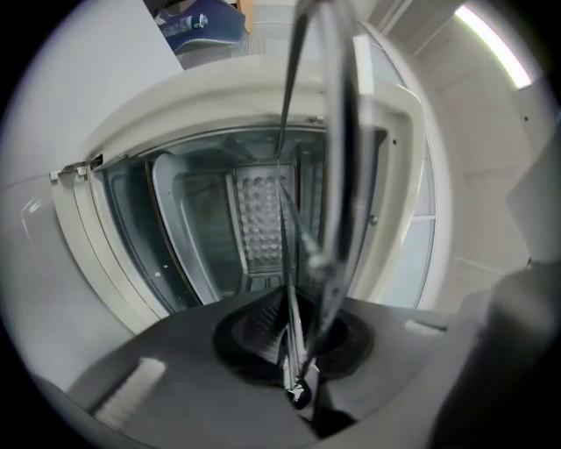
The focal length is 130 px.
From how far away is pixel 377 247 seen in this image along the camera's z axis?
0.260 ft

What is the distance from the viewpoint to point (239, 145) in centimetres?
9.2

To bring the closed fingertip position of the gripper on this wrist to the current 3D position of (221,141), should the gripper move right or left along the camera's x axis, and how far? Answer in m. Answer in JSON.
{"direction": "left", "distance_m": 0.049}

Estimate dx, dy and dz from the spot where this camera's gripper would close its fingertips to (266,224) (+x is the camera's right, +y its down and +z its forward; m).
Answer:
(-0.046, -0.047, 0.213)

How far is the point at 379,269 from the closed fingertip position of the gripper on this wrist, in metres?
0.072

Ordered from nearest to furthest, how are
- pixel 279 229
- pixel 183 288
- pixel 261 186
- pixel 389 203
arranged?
pixel 389 203 → pixel 183 288 → pixel 261 186 → pixel 279 229

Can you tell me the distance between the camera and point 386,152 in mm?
59

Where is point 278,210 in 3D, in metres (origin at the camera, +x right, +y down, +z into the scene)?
(-0.010, -0.030, 0.310)

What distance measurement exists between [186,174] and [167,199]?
45 mm

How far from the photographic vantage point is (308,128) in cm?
6.5

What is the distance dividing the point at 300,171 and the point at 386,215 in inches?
7.44

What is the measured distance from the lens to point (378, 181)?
0.069 m

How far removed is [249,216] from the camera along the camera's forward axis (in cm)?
31.1

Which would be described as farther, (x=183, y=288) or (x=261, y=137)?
(x=183, y=288)

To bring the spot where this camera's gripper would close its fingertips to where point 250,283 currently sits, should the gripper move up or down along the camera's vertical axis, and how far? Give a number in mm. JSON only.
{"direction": "down", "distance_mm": 111}

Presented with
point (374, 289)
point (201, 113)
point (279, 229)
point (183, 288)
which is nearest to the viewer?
point (201, 113)

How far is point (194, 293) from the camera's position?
6.44 inches

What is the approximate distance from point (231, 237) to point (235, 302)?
24.2 centimetres

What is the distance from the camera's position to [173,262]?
5.47 inches

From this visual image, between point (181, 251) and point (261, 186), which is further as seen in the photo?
point (261, 186)

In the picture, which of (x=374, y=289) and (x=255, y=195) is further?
(x=255, y=195)

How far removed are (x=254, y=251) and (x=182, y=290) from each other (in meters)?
0.209

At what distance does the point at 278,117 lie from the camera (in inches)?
1.98

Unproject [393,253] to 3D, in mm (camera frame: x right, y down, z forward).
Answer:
(79, 22, 76)

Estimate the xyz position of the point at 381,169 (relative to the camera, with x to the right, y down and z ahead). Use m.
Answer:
(0.059, -0.032, 0.065)

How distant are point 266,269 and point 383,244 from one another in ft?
1.099
